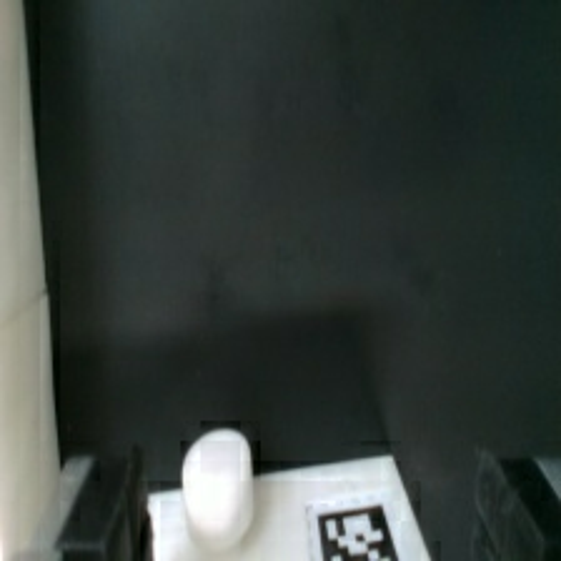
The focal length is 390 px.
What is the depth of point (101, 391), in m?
0.129
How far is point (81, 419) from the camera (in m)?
0.130
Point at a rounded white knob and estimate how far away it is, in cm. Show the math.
Position in the image: (219, 482)
Opposite edges: (184, 490), (251, 490)
Apparent span = 251 - 184 = 67 px
Physical span ≈ 1.8 cm
Distance = focal length × physical span / apparent span = 390 × 1.8 / 67 = 10.5 cm
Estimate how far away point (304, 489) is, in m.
0.130
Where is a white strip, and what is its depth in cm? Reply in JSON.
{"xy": [18, 251], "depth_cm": 10.9}
